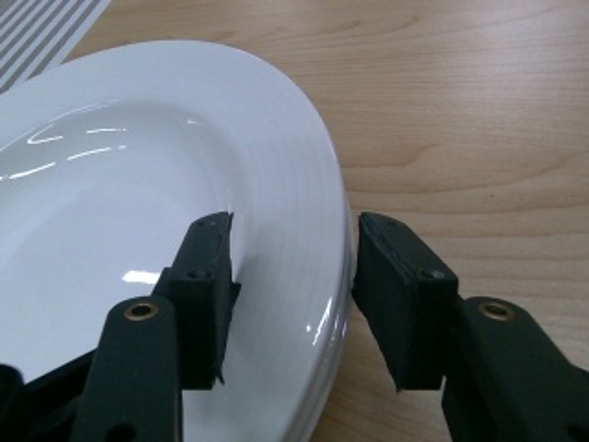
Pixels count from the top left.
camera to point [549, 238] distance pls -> 14.6 centimeters
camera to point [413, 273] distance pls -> 7.2 centimeters
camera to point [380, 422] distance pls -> 12.5 centimeters
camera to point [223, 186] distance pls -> 13.2 centimeters
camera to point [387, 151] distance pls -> 18.3 centimeters
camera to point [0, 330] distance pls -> 14.5 centimeters
